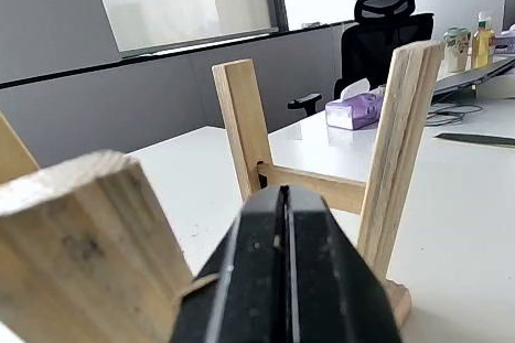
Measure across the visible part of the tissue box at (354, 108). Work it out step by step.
Physical span ≈ 7.3 cm
Edges: (352, 97), (359, 127)
Apparent span = √((359 − 352)² + (127 − 97)²) = 31 px
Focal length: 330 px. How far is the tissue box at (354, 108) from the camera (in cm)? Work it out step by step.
Distance from the camera = focal length × physical span ÷ apparent span = 330 × 7.3 ÷ 31 = 77.7 cm
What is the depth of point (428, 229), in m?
0.401
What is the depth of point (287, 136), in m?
0.822
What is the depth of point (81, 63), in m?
1.294
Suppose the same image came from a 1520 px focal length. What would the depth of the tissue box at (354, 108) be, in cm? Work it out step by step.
Distance from the camera = focal length × physical span ÷ apparent span = 1520 × 7.3 ÷ 31 = 357.9 cm
